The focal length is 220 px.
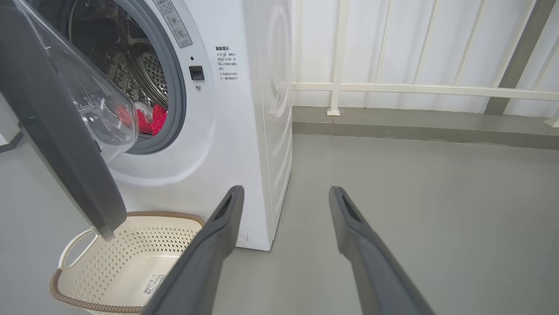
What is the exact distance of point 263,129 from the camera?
0.429 meters

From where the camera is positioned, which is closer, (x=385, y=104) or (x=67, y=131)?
(x=67, y=131)

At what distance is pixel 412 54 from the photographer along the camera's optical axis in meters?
1.061

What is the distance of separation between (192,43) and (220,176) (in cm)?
25.1

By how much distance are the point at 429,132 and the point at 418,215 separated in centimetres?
57.6

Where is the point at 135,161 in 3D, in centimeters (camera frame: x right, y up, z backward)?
(-34.3, -1.3, -50.4)

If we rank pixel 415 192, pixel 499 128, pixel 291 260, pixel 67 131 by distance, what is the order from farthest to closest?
pixel 499 128
pixel 415 192
pixel 291 260
pixel 67 131

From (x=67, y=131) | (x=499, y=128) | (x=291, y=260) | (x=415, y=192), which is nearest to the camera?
(x=67, y=131)

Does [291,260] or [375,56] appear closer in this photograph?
[291,260]

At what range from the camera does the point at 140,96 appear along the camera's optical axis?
1.828ft

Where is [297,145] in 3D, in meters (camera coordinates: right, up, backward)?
(0.090, 0.053, -1.082)

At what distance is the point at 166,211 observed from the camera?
21.76 inches

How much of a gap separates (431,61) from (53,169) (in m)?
1.397

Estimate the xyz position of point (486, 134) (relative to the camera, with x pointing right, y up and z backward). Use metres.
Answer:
(0.995, 0.102, -0.998)

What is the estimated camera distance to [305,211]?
0.713 m

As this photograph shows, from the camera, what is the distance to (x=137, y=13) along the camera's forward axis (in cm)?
32.5

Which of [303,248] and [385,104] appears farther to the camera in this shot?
[385,104]

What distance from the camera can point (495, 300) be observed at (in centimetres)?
44.8

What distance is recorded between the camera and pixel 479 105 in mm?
1176

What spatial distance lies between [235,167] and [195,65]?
196 mm

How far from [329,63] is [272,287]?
3.470 feet

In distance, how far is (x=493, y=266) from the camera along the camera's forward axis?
513 mm

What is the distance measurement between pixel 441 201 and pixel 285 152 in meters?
0.552
